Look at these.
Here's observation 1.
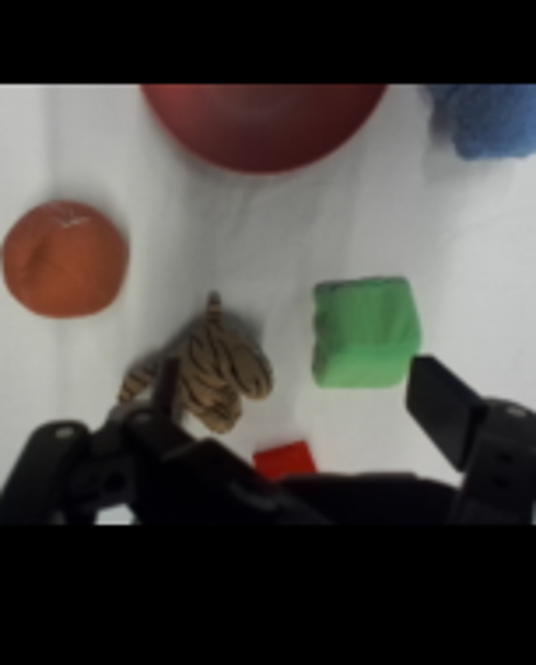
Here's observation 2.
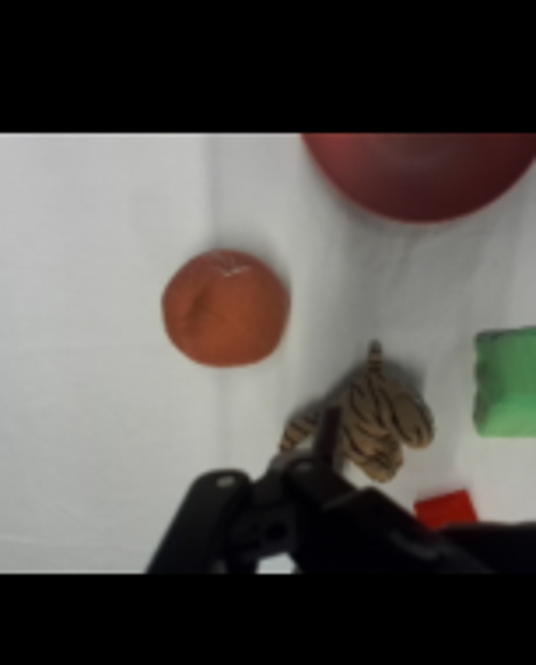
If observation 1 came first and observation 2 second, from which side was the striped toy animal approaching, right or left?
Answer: Left
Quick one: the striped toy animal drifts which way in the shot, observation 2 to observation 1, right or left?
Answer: Left
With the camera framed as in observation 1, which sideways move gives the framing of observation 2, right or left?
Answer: Left
